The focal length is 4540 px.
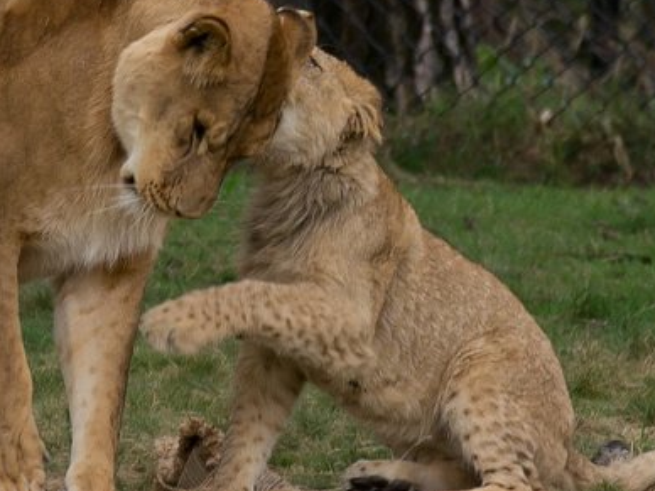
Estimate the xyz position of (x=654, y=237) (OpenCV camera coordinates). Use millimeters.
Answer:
(1305, -34, 18186)

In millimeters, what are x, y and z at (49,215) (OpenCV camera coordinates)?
(-636, -70, 10397)

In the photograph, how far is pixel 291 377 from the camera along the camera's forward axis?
1146cm

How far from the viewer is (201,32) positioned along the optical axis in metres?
9.89

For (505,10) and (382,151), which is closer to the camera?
(382,151)

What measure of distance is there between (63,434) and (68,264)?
209 centimetres

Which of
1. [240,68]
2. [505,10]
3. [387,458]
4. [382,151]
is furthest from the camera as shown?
[505,10]

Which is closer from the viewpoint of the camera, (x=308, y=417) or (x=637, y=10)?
(x=308, y=417)

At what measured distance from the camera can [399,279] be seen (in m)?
11.8

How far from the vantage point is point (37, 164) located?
1034 centimetres

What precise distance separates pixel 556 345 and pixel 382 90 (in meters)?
6.41

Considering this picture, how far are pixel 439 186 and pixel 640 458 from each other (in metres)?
8.76

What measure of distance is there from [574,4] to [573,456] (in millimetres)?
15272

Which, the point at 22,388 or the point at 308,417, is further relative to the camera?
the point at 308,417

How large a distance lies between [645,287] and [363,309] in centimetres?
510

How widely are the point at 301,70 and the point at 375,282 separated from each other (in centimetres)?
69

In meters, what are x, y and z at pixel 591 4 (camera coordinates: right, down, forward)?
(1.25, -1.14, 21.52)

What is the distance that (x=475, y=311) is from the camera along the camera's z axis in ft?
38.6

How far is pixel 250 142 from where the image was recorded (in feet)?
34.2

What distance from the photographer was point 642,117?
820 inches

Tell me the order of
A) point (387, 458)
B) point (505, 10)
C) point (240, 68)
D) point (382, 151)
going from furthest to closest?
point (505, 10), point (382, 151), point (387, 458), point (240, 68)

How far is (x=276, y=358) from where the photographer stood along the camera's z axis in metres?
11.4

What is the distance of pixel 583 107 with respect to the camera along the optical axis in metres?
20.9
